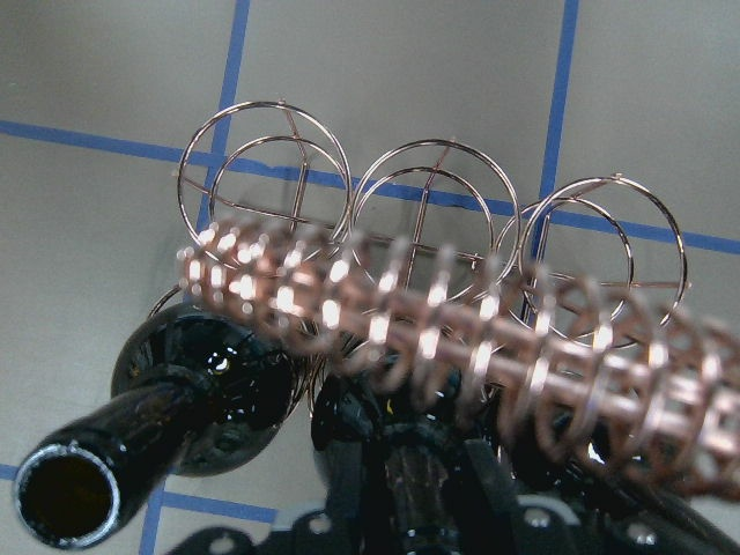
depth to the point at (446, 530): 11.6 centimeters
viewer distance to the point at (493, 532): 10.8 centimeters
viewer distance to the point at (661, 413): 15.6 centimeters
